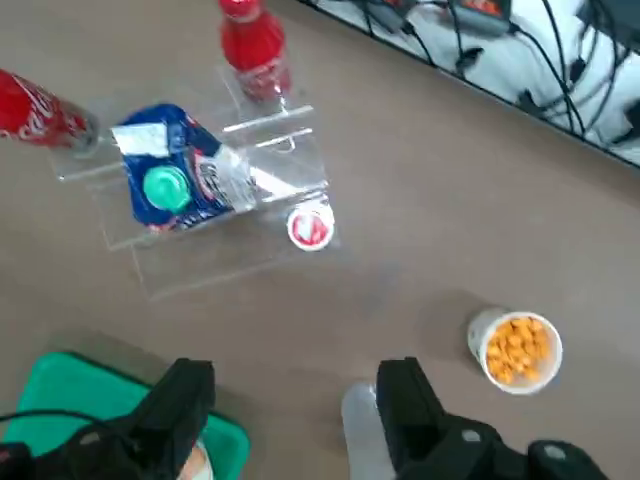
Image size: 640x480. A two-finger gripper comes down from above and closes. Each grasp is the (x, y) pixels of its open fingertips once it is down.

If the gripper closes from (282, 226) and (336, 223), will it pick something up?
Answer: Yes

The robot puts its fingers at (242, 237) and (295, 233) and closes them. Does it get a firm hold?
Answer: No

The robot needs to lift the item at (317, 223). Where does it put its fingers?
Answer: [[281, 234], [338, 219]]

